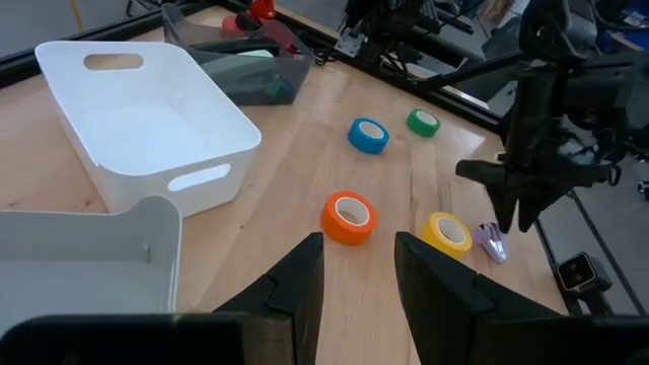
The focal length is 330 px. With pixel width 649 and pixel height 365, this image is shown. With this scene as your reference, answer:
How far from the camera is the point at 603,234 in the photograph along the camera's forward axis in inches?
87.28

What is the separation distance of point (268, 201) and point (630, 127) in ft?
1.25

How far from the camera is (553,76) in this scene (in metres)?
0.37

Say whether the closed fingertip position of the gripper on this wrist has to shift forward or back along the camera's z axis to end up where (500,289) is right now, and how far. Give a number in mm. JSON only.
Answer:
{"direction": "back", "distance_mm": 43}

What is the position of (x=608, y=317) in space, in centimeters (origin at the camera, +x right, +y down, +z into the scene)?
(3.1, 1.4, 3.5)

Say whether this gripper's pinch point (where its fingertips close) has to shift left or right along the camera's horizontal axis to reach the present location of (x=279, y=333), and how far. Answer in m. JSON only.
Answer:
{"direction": "left", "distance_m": 0.018}

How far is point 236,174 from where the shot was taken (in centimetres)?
32.4

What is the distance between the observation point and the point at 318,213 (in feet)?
1.28

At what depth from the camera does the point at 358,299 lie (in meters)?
0.33

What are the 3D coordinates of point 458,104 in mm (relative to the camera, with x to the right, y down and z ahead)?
(312, -192, 775)

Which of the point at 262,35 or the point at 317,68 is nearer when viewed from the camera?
the point at 262,35

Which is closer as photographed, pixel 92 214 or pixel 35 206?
pixel 92 214

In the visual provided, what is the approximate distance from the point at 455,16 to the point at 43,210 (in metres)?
1.26

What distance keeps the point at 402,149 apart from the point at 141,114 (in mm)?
393

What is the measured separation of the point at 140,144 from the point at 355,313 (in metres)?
0.30

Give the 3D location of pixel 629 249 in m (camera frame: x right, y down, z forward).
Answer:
(2.030, 0.430, 2.185)

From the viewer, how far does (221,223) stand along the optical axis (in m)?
0.34

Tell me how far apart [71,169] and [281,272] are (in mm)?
342

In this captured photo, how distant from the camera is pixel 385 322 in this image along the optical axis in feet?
1.05

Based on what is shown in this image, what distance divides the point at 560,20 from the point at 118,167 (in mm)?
506

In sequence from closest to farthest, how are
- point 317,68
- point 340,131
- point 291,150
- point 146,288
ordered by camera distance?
point 146,288
point 291,150
point 340,131
point 317,68

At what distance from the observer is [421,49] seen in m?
1.01

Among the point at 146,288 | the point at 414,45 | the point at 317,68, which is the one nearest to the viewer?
the point at 146,288

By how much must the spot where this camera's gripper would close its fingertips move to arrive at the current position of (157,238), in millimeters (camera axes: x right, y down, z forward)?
(-142, 22, 144)

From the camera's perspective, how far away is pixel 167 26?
0.44 m

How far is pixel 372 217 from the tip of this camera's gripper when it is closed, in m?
0.28

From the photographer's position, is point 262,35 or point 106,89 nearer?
point 106,89
